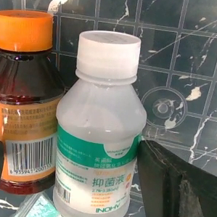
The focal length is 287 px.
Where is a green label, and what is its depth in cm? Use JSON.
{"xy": [88, 149], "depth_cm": 13.3}
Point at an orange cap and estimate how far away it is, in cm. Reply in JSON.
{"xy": [23, 32], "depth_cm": 13.1}
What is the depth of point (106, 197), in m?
0.144
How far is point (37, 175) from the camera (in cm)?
15.7
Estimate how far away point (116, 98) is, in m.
0.129
